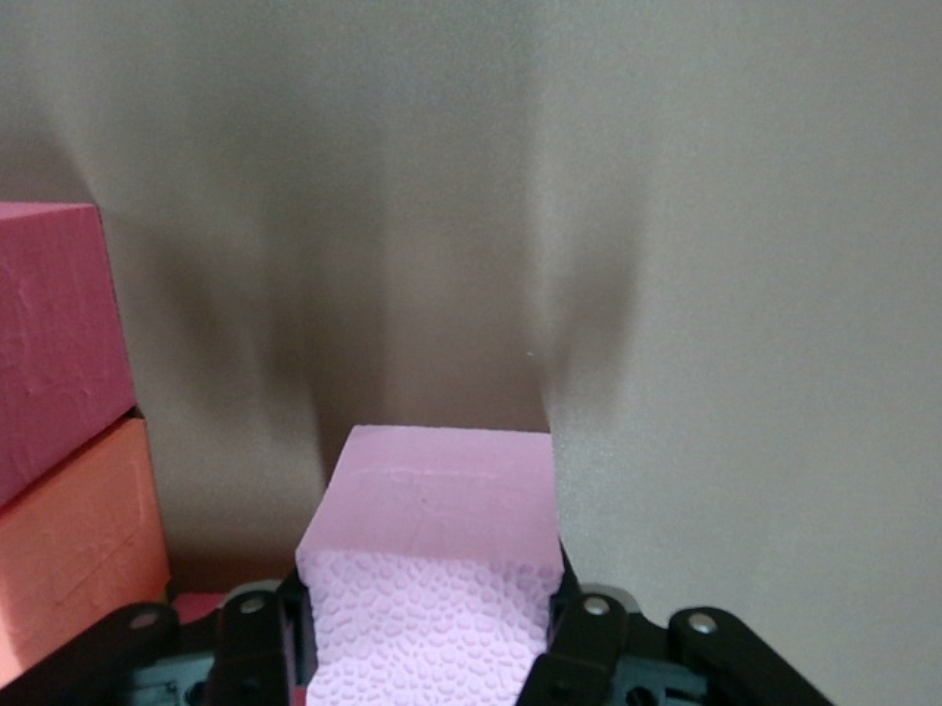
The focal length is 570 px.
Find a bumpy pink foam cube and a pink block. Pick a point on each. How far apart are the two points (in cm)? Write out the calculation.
Bumpy pink foam cube: pixel (430, 562), depth ~ 11.6 cm
Pink block: pixel (66, 389), depth ~ 14.2 cm
Gap in the image plane ~ 10.0 cm
Depth gap = 14.2 - 11.6 = 2.6 cm
Straight-line distance = sqrt(gap in the image plane**2 + depth gap**2) = sqrt(10.0**2 + 2.6**2) = 10.3 cm
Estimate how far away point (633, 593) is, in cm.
19.4
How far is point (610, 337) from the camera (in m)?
0.162
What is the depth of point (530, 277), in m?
0.157
